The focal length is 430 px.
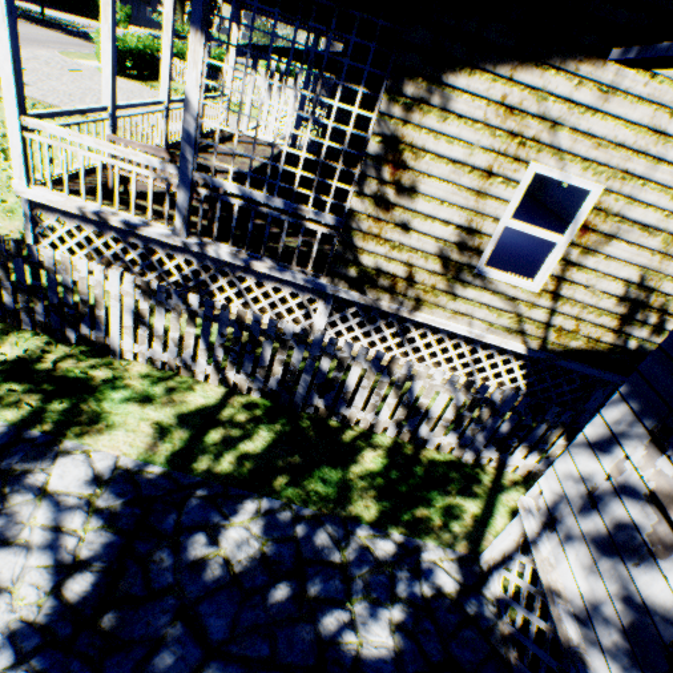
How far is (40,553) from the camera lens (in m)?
3.37

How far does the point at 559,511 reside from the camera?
12.2ft

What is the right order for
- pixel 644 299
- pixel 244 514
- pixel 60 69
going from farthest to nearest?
pixel 60 69, pixel 644 299, pixel 244 514

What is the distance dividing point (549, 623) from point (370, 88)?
10732mm

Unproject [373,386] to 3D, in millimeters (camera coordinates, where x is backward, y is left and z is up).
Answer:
(-6795, -574, -818)

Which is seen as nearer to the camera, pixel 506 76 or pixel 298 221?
pixel 506 76

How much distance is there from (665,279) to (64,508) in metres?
8.09

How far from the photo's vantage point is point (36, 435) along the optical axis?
427cm

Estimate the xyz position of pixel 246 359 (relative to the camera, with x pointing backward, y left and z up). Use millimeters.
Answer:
(-5379, 1153, -311)

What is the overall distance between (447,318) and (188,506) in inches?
189

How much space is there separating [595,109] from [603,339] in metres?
3.36

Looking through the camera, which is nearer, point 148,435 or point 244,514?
point 244,514

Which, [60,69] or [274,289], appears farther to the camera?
[60,69]

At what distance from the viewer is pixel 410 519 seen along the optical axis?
15.8 feet

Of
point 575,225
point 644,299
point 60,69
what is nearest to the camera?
point 575,225

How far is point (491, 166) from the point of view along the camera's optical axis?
19.2ft

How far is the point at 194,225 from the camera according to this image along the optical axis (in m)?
7.48

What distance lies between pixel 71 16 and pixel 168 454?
203 feet

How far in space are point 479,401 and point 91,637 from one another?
15.0ft

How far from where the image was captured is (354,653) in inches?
136

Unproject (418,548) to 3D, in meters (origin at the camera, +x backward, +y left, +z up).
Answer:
(-4.51, -0.88, -2.31)

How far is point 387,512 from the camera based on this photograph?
15.7ft

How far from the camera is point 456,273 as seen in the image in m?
6.62
